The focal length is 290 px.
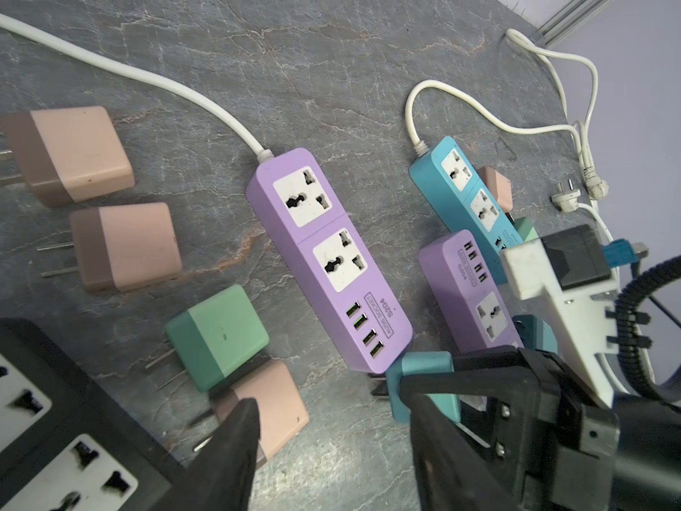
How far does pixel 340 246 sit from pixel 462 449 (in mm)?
148

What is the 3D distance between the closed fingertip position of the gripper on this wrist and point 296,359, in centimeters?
11.6

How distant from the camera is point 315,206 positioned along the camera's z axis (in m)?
0.20

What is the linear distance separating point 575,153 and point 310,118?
1.757 feet

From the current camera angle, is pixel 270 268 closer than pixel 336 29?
Yes

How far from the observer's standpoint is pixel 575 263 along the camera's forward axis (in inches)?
6.48

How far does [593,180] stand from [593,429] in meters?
0.52

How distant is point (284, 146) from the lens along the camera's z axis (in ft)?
0.78

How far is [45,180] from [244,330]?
0.12 meters

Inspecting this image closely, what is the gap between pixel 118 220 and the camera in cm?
14.7

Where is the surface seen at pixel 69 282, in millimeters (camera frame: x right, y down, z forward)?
(-150, 14, 152)

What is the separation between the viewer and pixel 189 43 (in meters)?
0.21

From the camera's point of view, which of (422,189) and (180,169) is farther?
(422,189)

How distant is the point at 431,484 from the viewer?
8.1cm

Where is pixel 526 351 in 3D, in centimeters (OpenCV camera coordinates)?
(13.1, 6.3, 20.9)

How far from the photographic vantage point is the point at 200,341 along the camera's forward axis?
154 millimetres

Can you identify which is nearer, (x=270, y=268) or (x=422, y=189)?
(x=270, y=268)

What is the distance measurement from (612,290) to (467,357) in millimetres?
93

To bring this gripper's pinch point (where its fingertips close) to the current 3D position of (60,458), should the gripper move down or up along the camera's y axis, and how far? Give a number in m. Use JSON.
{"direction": "down", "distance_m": 0.030}

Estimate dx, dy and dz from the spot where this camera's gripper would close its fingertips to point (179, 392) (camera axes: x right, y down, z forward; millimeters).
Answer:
(-91, 27, 73)

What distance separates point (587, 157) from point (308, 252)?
1.870ft

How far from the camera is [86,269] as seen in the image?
0.14 meters

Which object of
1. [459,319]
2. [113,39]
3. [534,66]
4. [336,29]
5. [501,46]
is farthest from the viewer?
[534,66]

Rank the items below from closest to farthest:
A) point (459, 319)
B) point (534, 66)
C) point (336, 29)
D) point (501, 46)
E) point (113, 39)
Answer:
point (113, 39), point (459, 319), point (336, 29), point (501, 46), point (534, 66)

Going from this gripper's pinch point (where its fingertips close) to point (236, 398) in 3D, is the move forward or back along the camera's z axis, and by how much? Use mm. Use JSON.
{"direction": "forward", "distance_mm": 64}

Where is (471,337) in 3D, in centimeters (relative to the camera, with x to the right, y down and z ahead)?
(11.9, 7.0, 26.9)

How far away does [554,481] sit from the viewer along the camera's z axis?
0.488 feet
